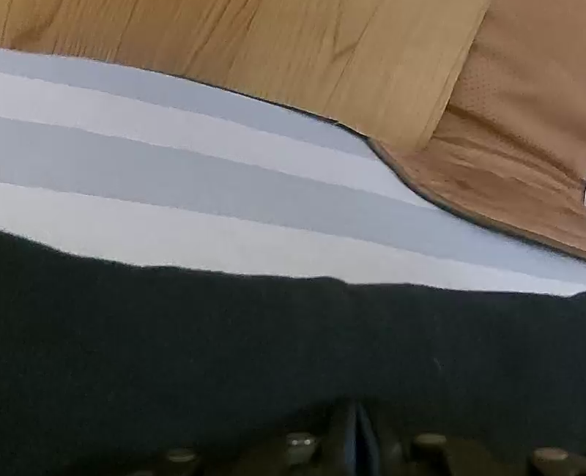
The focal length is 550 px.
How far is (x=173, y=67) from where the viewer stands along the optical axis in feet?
1.272

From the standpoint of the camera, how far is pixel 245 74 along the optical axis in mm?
412

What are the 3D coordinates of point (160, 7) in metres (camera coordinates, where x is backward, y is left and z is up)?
(-0.353, 0.094, 0.161)

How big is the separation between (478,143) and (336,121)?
159mm

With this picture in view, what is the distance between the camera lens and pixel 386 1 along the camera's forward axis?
0.406 meters

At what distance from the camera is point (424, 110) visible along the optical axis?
1.587ft

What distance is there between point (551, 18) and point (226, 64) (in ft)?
1.048

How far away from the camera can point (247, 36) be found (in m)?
0.391

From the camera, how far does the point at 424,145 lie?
499mm

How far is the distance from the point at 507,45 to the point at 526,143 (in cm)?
12.8

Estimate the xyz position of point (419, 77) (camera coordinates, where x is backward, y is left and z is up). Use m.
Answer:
(-0.462, -0.108, 0.143)

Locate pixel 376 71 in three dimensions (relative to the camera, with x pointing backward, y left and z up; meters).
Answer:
(-0.445, -0.067, 0.141)

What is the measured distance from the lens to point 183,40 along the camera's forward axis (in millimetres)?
377

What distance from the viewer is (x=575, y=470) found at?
3.00 inches

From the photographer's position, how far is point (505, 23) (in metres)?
0.456
